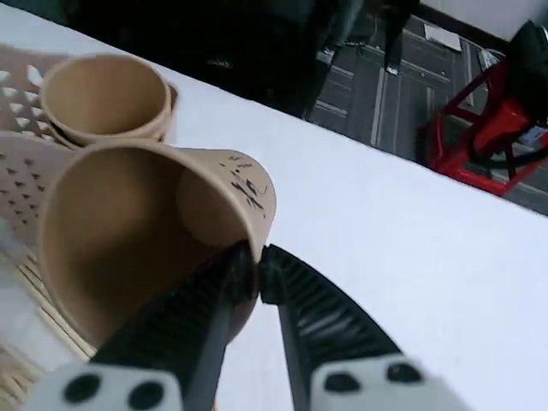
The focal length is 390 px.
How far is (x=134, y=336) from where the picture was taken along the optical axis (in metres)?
0.090

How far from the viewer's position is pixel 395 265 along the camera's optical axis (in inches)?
17.33

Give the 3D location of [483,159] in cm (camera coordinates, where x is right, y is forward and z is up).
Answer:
(70.3, 135.7, 16.2)

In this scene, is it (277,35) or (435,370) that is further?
(277,35)

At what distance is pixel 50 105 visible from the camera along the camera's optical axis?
0.230 m

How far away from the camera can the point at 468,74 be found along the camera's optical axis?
1.880m

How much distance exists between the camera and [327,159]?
49.2cm

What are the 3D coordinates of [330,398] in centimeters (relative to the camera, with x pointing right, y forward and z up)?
(0.9, 7.3, -3.6)

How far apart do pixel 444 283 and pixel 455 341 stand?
0.207ft

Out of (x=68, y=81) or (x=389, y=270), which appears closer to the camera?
(x=68, y=81)

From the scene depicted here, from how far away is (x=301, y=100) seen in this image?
82.3cm

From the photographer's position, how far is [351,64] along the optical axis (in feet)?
5.507

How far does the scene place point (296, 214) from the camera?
441 millimetres

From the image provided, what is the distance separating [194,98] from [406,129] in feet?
4.116

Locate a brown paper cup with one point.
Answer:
(121, 232)

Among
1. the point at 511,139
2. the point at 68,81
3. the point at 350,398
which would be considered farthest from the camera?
the point at 511,139

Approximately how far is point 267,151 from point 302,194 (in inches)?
2.77

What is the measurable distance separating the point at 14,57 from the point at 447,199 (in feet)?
1.564
